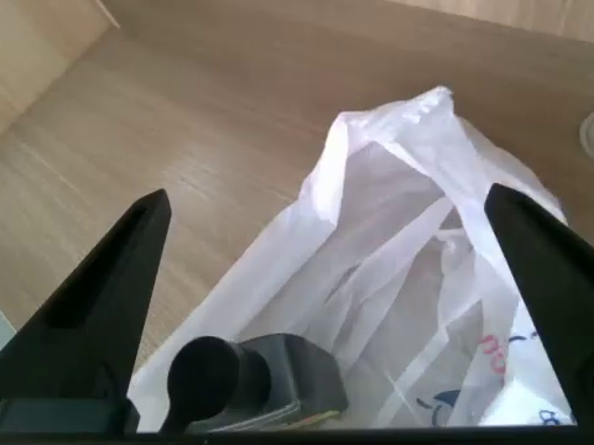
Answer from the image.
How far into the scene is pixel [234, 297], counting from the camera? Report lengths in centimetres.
28.5 cm

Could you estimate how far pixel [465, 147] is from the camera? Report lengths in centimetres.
22.5 cm

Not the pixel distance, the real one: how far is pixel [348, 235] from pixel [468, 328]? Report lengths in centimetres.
10.1 cm

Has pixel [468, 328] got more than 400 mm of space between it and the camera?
No

